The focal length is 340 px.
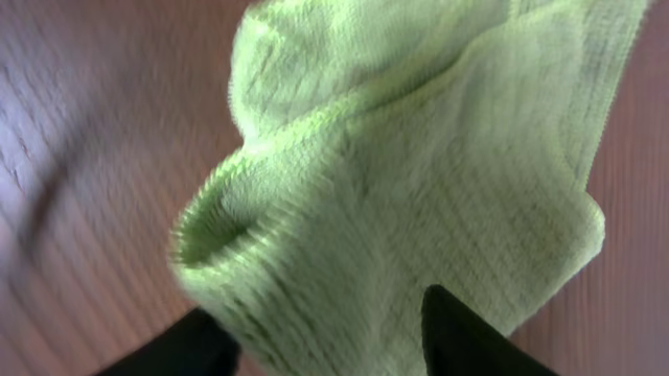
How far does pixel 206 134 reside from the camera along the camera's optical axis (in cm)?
10.9

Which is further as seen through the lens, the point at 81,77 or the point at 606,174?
the point at 606,174

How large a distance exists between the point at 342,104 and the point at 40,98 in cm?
8.4

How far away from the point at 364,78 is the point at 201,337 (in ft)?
0.29

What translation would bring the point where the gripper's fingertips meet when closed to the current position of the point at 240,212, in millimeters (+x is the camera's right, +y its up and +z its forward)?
(-27, 27, 8)

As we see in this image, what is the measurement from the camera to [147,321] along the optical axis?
115 millimetres

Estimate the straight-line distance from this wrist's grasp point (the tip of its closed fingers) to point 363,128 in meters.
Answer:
0.06

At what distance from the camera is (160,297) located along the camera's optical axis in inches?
4.52

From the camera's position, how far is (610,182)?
20.2 cm

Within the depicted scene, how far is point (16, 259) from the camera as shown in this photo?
0.317 ft

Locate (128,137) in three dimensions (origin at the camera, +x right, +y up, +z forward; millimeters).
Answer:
(-61, 15, 101)

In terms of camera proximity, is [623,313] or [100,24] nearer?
[100,24]

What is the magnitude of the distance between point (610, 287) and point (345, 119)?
242mm

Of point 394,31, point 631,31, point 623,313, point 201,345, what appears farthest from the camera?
point 623,313

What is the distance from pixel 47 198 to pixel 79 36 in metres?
0.05

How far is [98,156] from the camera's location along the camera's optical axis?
0.324 feet

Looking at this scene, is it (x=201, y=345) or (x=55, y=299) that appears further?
(x=55, y=299)

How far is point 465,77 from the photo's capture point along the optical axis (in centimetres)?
12.3

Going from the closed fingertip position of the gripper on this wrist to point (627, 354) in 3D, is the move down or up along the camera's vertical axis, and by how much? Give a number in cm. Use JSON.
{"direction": "down", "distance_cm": 9.8}

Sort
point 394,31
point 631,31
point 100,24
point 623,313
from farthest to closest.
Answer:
1. point 623,313
2. point 631,31
3. point 394,31
4. point 100,24

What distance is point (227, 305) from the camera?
0.08 m

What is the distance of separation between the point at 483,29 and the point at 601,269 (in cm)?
19.2

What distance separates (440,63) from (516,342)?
176 mm

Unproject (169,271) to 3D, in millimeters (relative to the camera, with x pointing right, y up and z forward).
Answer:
(-55, -29, 114)

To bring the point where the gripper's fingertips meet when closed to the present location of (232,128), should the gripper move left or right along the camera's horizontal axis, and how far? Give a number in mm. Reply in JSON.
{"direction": "left", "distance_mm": 32}

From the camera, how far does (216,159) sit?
11.2 cm

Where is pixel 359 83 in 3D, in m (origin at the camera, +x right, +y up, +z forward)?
(0.009, 0.034, 0.111)
